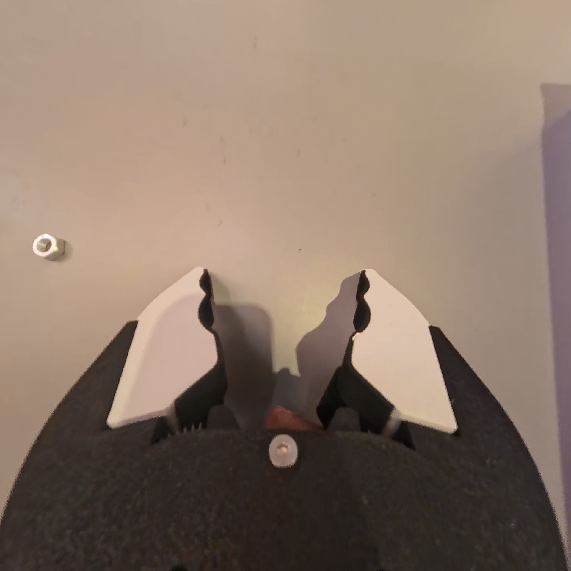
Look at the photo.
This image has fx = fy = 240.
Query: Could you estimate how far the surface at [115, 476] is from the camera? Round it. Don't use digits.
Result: five centimetres
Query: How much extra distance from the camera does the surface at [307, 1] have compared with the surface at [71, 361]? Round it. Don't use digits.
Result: four centimetres
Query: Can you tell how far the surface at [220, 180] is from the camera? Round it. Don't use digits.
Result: fifteen centimetres
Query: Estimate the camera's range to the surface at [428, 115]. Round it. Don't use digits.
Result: sixteen centimetres
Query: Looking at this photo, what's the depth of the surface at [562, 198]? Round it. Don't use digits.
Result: fifteen centimetres
